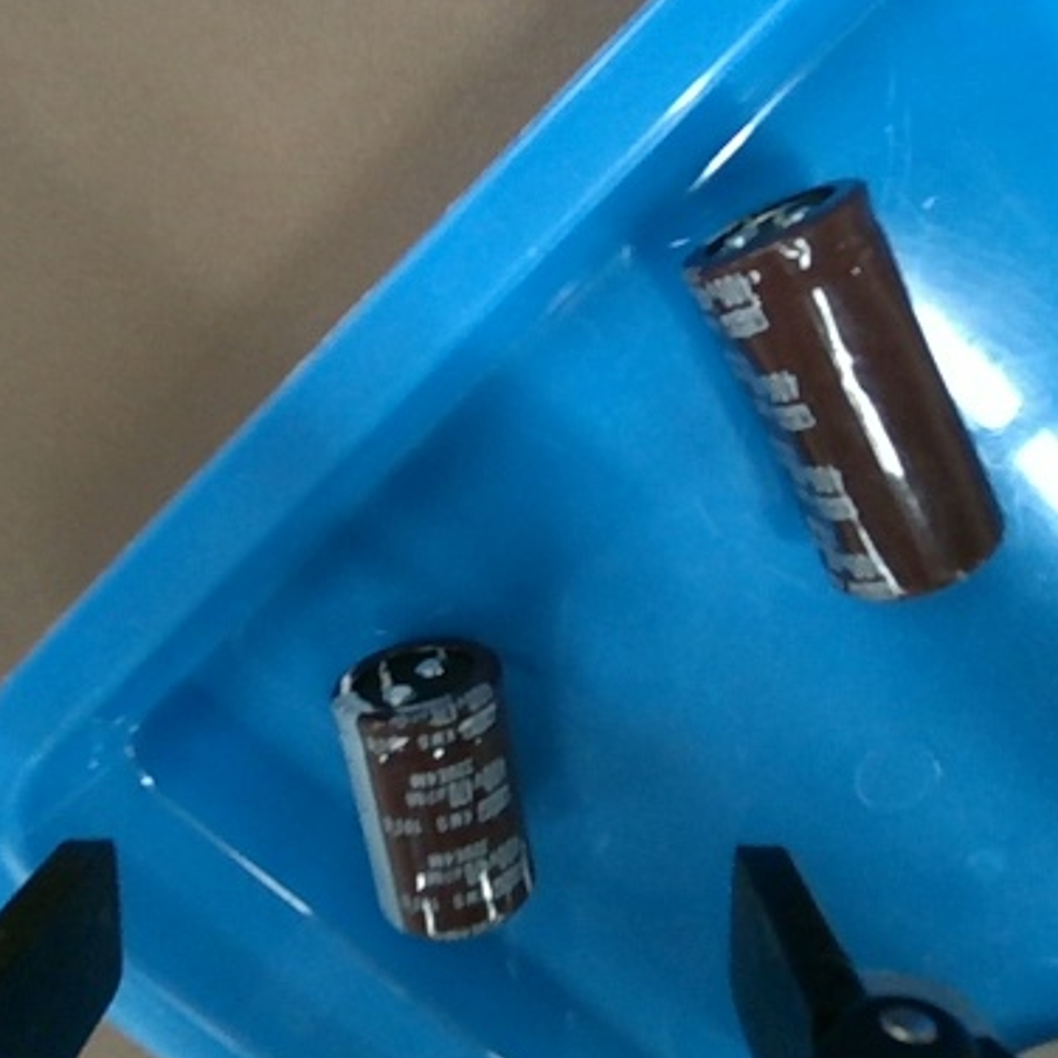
If the longer capacitor at pixel 842,389 and the short capacitor at pixel 431,789 are sorted by x with reverse=True, which ends up last, the longer capacitor at pixel 842,389 or the short capacitor at pixel 431,789?
Answer: The short capacitor.
Would pushing the short capacitor at pixel 431,789 toward the longer capacitor at pixel 842,389 send it rightward in this image?
Answer: Yes.
